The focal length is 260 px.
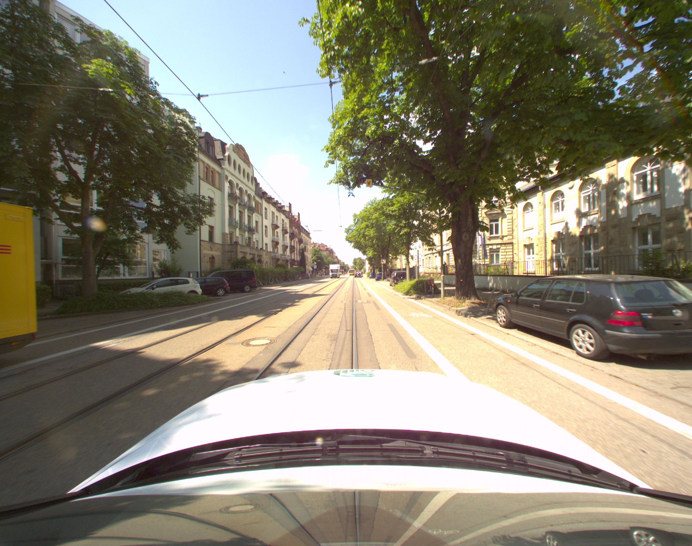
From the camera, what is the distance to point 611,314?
4.22 metres

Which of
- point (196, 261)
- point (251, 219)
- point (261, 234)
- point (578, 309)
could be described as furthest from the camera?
point (261, 234)

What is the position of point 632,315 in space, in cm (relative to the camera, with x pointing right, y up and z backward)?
(446, -69, -409)

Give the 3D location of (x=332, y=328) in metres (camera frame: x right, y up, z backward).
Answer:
(-0.51, -1.56, -7.23)

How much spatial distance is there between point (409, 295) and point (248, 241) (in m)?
32.6

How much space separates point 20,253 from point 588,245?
2486 centimetres

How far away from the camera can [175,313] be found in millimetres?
11098

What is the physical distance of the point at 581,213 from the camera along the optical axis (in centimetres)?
1699

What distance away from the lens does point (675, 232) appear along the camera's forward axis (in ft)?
39.3

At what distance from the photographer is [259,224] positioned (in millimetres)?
47427

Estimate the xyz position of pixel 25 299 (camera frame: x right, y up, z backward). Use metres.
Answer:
(-5.81, -0.49, -4.62)

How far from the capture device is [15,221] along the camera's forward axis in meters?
4.53

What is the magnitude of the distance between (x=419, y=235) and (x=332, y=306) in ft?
43.6

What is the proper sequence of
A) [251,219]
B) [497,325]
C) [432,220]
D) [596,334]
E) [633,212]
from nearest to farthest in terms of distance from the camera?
1. [596,334]
2. [497,325]
3. [633,212]
4. [432,220]
5. [251,219]

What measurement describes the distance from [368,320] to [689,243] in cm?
1513

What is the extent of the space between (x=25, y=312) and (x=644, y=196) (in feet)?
76.1

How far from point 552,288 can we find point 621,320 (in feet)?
4.69

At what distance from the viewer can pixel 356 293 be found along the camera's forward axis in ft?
61.2

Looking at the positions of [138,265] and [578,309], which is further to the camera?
[138,265]

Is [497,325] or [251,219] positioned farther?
[251,219]

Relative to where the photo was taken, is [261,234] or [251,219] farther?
[261,234]

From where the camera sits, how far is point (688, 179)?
37.8 ft

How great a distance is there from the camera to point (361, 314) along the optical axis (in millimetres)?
9311
